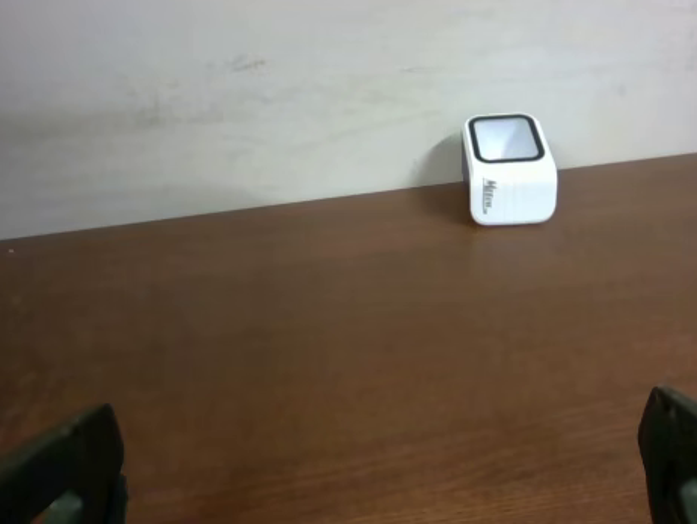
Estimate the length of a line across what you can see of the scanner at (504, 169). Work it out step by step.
Real size ≈ 9.3 cm
Opposite edges: (463, 171), (555, 167)
Apparent size = √((555 - 463)² + (171 - 167)²) = 92 px
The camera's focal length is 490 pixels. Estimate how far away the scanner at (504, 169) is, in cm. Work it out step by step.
Depth = focal length × real size / apparent size = 490 × 9.3 / 92 = 49.5 cm
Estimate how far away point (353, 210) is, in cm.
58.8
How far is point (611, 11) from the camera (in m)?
0.561
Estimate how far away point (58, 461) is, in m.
0.076
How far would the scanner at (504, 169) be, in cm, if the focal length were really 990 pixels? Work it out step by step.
Depth = focal length × real size / apparent size = 990 × 9.3 / 92 = 100.1 cm
